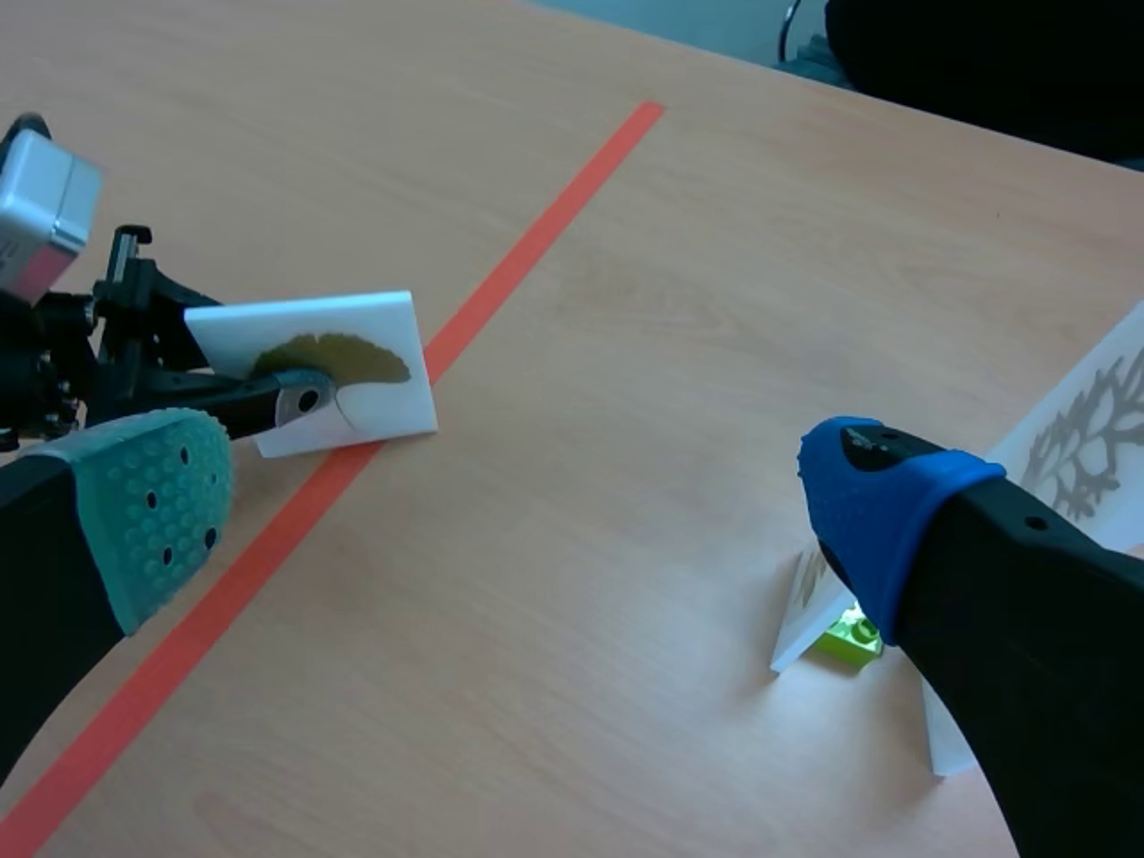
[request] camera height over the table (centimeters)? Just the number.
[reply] 31.2
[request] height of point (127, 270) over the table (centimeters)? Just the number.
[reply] 10.9
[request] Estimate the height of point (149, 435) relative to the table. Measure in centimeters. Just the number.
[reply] 23.4
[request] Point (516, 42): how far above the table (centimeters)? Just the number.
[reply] 0.0
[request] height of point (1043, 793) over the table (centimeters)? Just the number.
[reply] 23.5
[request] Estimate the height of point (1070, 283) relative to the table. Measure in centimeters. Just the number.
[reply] 0.0
